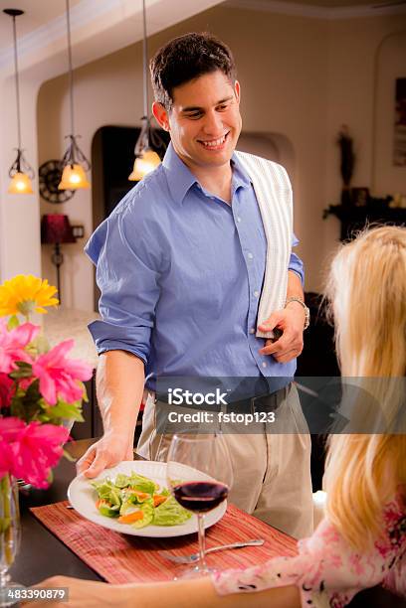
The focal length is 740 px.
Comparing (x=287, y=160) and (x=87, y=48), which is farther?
(x=287, y=160)

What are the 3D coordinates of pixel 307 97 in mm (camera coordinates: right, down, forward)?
(1046, -2057, 7391)

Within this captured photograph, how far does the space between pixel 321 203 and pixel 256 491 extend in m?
6.33

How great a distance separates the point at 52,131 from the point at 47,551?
606cm

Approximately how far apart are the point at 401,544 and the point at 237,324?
0.74m

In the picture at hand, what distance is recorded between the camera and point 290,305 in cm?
172

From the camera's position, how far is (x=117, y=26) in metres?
4.14

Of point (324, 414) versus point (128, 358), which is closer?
point (128, 358)

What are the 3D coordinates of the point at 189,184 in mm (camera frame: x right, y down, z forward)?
(-29, -257, 1590)

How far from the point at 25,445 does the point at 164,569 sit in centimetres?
35

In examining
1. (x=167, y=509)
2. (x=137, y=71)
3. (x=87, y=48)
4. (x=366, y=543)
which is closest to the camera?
(x=366, y=543)

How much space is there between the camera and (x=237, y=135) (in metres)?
1.59

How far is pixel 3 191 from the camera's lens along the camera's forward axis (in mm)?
5828

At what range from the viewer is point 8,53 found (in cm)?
558

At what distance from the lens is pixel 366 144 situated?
745 centimetres

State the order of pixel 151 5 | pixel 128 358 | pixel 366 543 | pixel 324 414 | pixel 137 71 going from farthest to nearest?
pixel 137 71
pixel 151 5
pixel 324 414
pixel 128 358
pixel 366 543

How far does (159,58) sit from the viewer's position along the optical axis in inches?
61.6

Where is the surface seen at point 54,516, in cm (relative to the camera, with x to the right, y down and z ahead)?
(-25, 36, 125)

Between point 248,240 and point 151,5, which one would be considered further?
point 151,5

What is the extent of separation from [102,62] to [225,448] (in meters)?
6.13

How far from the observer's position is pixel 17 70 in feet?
18.0

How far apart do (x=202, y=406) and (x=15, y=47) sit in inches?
170

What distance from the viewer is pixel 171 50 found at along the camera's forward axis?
5.00 feet
